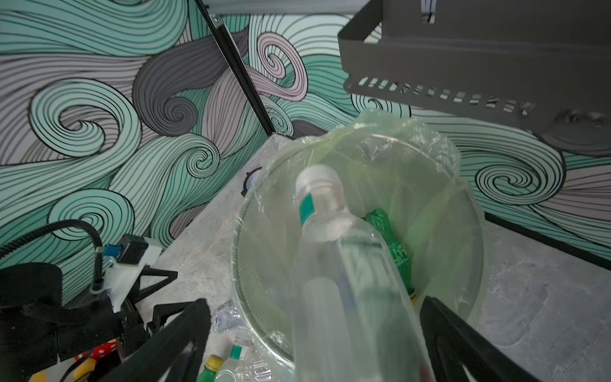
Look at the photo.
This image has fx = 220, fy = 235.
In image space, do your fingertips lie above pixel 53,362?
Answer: Yes.
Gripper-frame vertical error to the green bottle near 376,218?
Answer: You'd move 4.7 inches down.
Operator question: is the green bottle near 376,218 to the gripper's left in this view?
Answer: no
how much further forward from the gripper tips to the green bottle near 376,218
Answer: Looks like 9.5 inches.
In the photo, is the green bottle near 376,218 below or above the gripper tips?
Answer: The green bottle near 376,218 appears above the gripper tips in the photo.
